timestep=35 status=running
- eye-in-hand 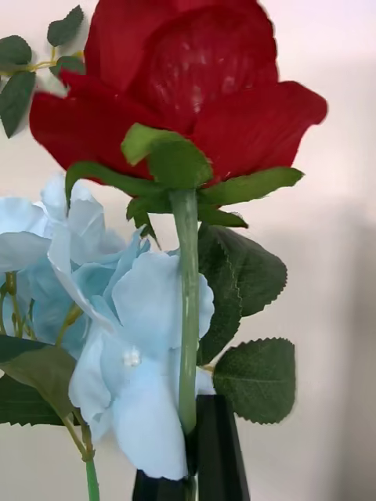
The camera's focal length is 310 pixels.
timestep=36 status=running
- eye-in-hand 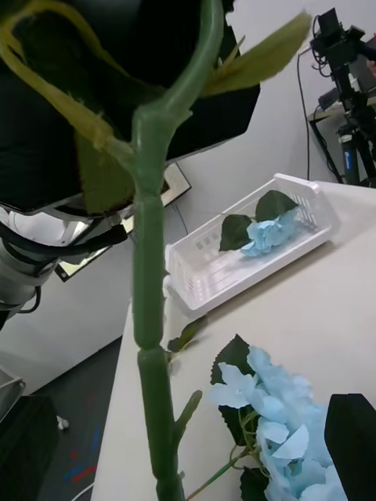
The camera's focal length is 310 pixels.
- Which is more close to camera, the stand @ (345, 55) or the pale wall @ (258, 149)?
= stand
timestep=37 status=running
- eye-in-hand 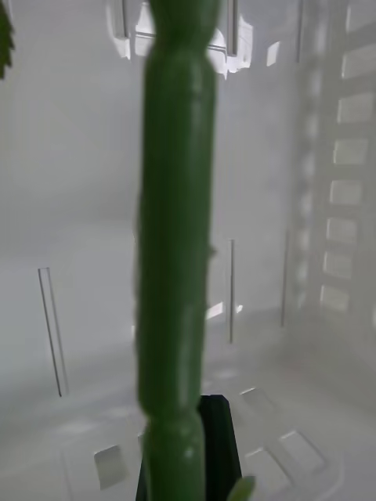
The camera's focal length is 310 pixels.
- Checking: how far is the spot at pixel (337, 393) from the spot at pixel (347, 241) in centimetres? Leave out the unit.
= 10.7
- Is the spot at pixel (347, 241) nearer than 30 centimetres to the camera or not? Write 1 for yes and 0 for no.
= 1
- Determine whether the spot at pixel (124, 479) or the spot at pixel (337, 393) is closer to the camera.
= spot at pixel (124, 479)
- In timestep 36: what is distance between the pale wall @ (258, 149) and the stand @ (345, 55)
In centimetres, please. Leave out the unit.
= 142.5
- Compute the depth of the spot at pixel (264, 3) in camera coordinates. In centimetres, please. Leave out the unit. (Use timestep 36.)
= 195.4
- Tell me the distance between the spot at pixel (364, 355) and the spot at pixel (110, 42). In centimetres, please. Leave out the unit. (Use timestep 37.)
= 23.5
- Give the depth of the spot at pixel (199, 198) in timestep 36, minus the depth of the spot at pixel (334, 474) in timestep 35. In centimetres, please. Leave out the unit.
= 217.7
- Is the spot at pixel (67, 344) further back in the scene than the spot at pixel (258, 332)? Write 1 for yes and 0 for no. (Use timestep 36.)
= 1
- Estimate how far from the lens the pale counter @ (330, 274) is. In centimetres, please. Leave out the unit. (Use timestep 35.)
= 20.7
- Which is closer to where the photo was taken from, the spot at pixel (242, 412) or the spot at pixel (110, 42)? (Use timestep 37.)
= spot at pixel (110, 42)
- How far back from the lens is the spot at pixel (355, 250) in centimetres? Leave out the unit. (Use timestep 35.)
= 20.7
